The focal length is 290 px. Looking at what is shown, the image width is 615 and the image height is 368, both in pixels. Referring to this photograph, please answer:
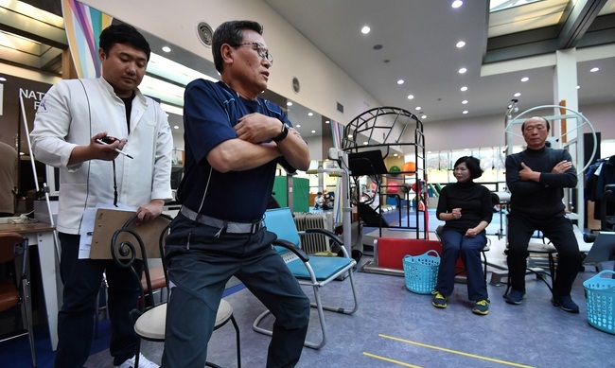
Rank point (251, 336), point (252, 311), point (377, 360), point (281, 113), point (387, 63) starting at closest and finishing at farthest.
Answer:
point (281, 113) < point (377, 360) < point (251, 336) < point (252, 311) < point (387, 63)

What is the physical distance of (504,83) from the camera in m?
8.51

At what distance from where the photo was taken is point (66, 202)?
47.1 inches

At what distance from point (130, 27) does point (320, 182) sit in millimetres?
8293

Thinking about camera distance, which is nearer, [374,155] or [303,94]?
[374,155]

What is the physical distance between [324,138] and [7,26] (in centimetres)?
574

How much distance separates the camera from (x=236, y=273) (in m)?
0.95

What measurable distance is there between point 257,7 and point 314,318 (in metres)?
4.42

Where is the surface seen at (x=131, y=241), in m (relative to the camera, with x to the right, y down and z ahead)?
(-0.78, 0.26, 1.27)

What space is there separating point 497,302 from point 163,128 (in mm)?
2838

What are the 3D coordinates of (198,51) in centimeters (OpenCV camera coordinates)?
(-132, -161, 348)

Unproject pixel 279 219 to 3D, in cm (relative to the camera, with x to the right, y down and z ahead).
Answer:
(-21, 26, 212)

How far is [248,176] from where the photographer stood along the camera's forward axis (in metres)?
0.94

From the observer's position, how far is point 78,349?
3.87 feet

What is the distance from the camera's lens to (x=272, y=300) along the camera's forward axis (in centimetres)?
103

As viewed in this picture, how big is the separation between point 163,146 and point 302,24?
4.74 metres

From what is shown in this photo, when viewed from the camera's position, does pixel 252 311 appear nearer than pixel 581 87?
Yes

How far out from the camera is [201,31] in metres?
3.52

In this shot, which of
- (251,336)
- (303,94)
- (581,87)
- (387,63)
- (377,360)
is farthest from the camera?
(581,87)

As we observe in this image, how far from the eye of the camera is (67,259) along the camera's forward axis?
1.20 meters

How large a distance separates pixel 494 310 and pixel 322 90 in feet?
17.2

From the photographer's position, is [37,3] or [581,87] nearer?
[37,3]

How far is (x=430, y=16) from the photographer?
17.2ft
